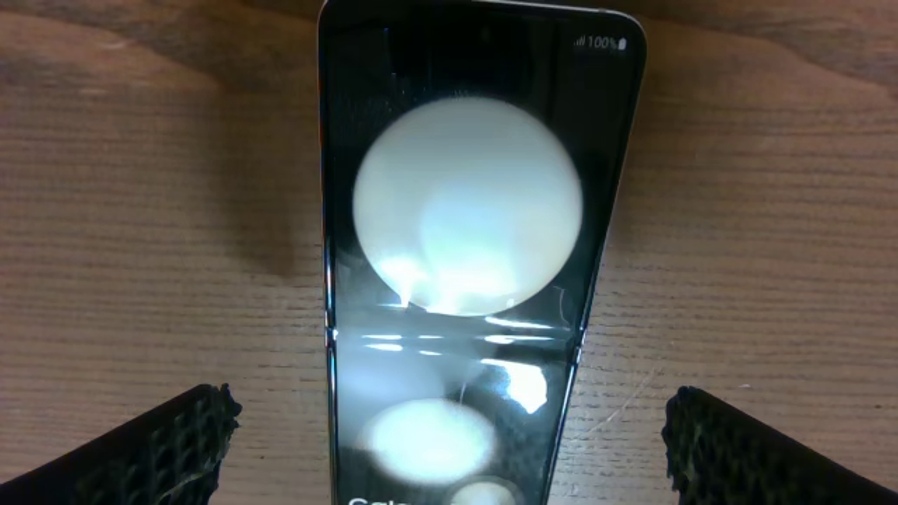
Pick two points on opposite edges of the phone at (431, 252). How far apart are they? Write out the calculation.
True span: about 7.0 cm
Edges: (324, 252), (599, 252)
Span in pixels = 599 - 324 = 275 px
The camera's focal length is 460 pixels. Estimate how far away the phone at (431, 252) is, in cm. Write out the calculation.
Depth = focal length * true span / span in pixels = 460 * 7.0 / 275 = 11.7 cm
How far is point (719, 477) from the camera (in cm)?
8.1
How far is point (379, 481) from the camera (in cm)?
14.4
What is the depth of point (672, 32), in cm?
10.3
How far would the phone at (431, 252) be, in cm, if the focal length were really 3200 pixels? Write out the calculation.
Depth = focal length * true span / span in pixels = 3200 * 7.0 / 275 = 81.5 cm
